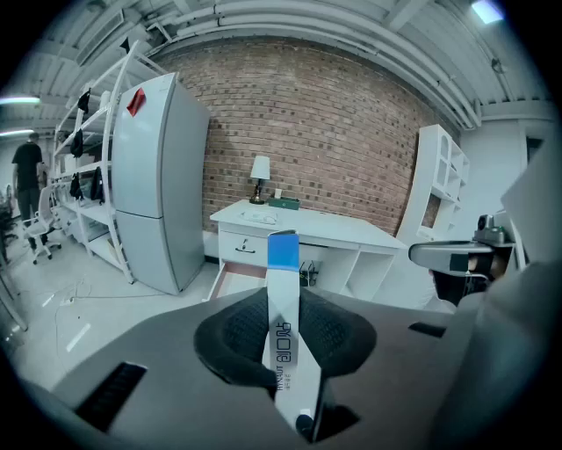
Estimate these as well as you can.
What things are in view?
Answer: Desk, lamp, fridge, shelves, brick wall, office chair, person, drawer, small box
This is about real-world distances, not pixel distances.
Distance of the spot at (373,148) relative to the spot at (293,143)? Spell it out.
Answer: Eighty-three centimetres.
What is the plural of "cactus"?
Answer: Cacti or cactuses
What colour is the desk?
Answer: White
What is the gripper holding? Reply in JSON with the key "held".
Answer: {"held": "white and blue box with Chinese writing"}
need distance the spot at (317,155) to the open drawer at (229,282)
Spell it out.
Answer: One hundred twenty-eight centimetres.
